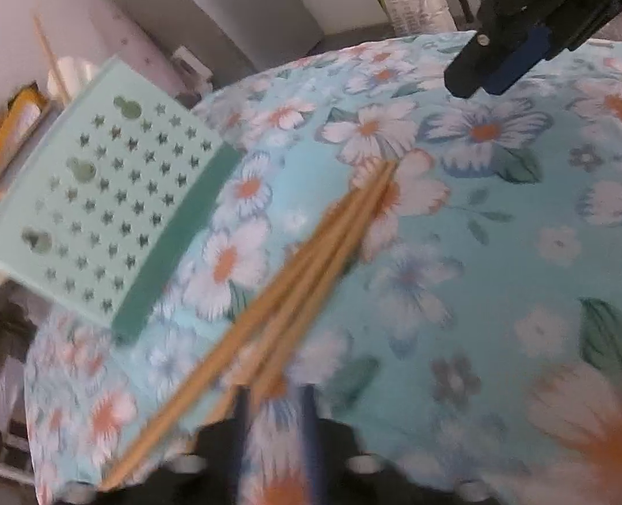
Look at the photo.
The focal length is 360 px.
the pale green star-holed basket near (x=108, y=201) camera distance (cm)	22.1
foreground pick, the surface at (x=503, y=344) vs the surface at (x=266, y=368)	surface at (x=503, y=344)
camera depth of the floral tablecloth near (x=527, y=225) (cm)	12.1
